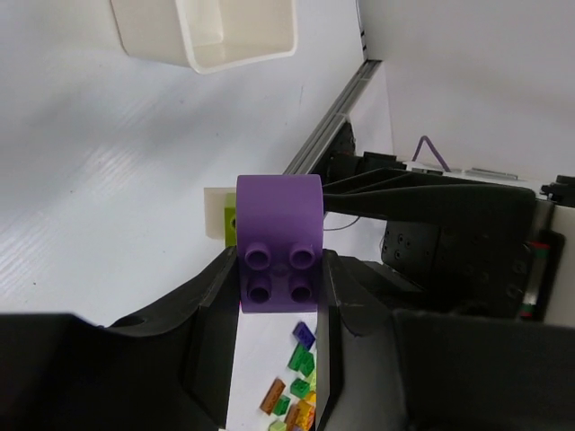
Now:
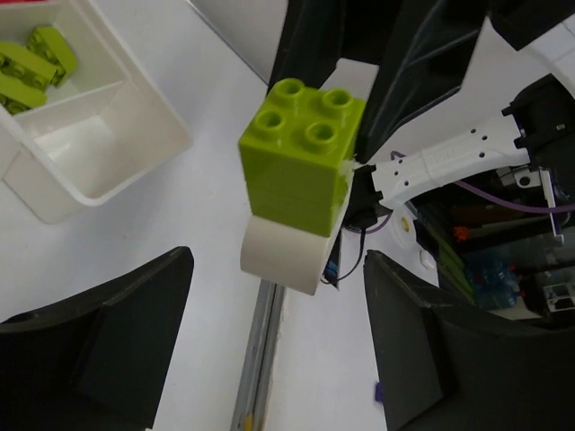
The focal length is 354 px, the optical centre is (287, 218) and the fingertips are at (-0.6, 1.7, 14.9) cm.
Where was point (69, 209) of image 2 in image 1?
[165, 58]
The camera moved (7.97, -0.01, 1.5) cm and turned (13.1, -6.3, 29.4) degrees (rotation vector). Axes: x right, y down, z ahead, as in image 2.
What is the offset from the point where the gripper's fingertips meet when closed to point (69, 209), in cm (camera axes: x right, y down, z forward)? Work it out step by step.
Same point in image 1: (165, 58)
Lens distortion: small
Without the rotation = (165, 58) rotated by (-13.1, 6.3, -29.4) degrees = (173, 211)
Shift in x = 173 - 69 = 104 px
Pixels from centre = 173 - 287 = -114 px
Depth = (focal length · move right - pixels from centre · move ahead) / shift = (354 · 7.97 - (-114) · 1.5) / 104 = (2821.38 - (-171)) / 104 = 2992.38 / 104 = 28.8 cm
Right of the camera ≈ -17.9 cm
Down from the camera ≈ -0.7 cm
From the fingertips = (right, down, depth) - fingertips = (-17.9, -0.7, 28.8) - (-0.6, 1.7, 14.9) = (-17.3, -2.4, 13.9) cm
Between the fingers? no
